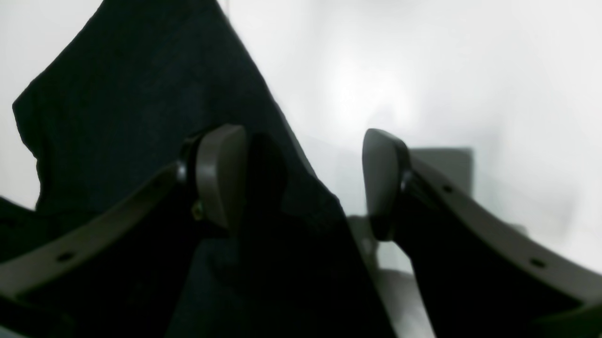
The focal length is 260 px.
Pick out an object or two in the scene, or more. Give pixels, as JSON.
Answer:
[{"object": "T-shirt", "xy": [141, 108]}]

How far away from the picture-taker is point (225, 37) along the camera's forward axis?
0.149 metres

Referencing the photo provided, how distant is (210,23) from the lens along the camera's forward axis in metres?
0.152
